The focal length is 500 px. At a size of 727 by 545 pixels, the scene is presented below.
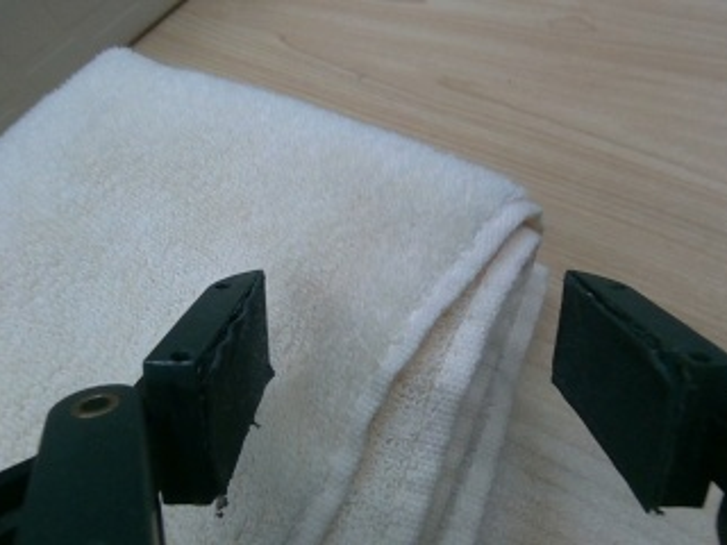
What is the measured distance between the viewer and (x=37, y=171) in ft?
0.420

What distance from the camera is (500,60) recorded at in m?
0.214

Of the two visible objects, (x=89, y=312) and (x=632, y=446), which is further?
(x=89, y=312)

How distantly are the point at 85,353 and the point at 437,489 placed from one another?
0.081 m

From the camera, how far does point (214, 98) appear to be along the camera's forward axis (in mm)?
136

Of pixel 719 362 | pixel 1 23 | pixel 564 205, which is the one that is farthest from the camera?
pixel 1 23

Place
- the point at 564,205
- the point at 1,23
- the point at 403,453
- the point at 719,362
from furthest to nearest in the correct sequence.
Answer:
the point at 1,23 > the point at 564,205 > the point at 403,453 > the point at 719,362

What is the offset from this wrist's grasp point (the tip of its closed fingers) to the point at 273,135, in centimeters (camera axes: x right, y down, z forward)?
(-3.3, -4.2, 1.5)

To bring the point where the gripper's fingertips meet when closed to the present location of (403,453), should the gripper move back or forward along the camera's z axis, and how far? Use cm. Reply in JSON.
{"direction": "back", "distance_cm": 1.8}

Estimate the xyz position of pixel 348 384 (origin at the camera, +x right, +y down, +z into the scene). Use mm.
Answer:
(-3, 22, 99)

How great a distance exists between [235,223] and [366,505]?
2.79 inches

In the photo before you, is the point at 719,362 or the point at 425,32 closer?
the point at 719,362

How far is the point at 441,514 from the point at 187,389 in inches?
2.57

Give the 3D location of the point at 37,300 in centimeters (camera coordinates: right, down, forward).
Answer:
(-7.4, 0.6, 11.2)

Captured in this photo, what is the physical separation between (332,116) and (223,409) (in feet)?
0.286

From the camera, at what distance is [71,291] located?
114 mm

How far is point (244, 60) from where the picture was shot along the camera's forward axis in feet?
0.791

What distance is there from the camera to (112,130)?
0.132m

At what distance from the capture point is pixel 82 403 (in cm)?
6.4

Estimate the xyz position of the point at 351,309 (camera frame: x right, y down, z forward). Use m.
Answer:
(-0.003, 0.008, 0.105)

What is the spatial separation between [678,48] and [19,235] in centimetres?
24.5

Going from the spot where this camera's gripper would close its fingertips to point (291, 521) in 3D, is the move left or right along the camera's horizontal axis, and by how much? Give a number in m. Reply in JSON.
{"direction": "left", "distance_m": 0.023}

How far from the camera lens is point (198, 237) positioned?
0.403 ft

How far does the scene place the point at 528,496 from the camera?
12.4 centimetres

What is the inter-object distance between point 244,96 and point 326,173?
3.8cm

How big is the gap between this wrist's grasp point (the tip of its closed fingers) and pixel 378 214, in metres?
0.021

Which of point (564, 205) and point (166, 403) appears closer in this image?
point (166, 403)
